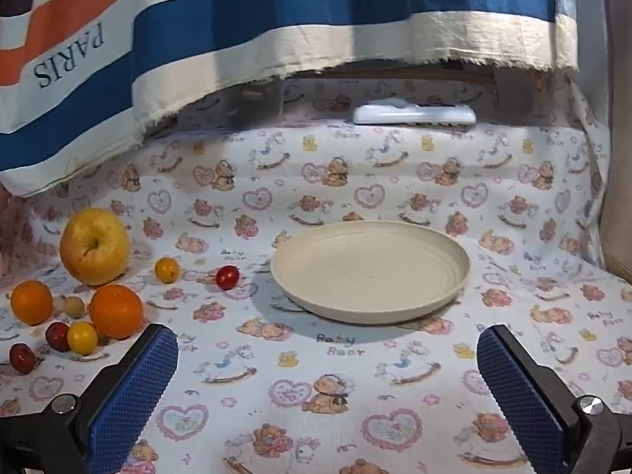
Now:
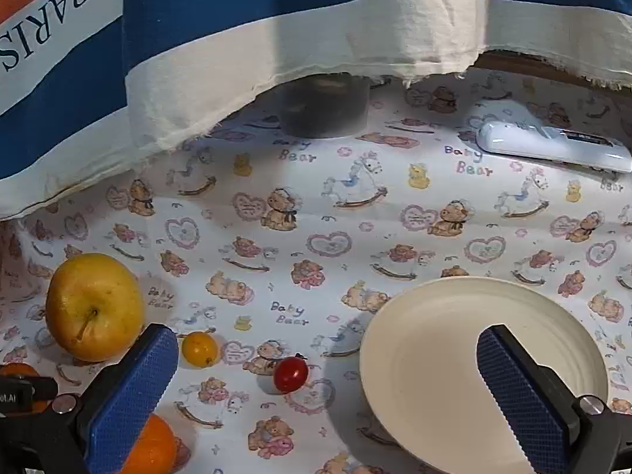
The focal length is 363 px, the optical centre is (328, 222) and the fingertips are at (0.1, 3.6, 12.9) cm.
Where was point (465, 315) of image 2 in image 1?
[358, 244]
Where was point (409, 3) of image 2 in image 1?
[279, 34]
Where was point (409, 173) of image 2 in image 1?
[303, 141]
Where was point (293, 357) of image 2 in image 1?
[229, 265]
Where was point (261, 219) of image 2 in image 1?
[211, 184]
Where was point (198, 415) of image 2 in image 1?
[161, 305]
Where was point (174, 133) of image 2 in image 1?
[159, 110]
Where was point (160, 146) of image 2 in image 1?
[151, 118]
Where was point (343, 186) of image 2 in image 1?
[261, 154]
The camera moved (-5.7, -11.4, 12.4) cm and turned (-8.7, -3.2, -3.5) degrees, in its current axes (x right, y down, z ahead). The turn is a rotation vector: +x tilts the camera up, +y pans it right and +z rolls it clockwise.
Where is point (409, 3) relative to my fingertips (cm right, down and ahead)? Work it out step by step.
Match in image 1: (279, 34)
Lens distortion: too large to triangulate
Depth ≈ 15.5 cm
Right of the camera ≈ 4.1 cm
Down from the camera ≈ -11.0 cm
From the fingertips = (right, down, depth) − fingertips = (4.1, -11.0, 15.5) − (0.1, 3.6, 12.9) = (4.0, -14.6, 2.6) cm
Between the fingers? no
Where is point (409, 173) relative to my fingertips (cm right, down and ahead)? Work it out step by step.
Match in image 1: (303, 141)
Lens distortion: small
Corrected for the turn = (303, 141) rotated by (8.7, 3.2, 3.5) degrees = (330, 80)
Parallax in y = 80 − 173 = -93 px
Pixels from centre = 80 − 222 = -142 px
Depth = (focal length × move down − pixels from centre × move ahead) / parallax = (363 × (-11.4) − (-142) × 12.4) / (-93) = (-4138.2 − (-1760.8)) / (-93) = -2377.4 / (-93) = 25.6 cm
Right of the camera ≈ 5.9 cm
Down from the camera ≈ -3.5 cm
From the fingertips = (right, down, depth) − fingertips = (5.9, -3.5, 25.6) − (0.1, 3.6, 12.9) = (5.8, -7.1, 12.7) cm
Between the fingers? no
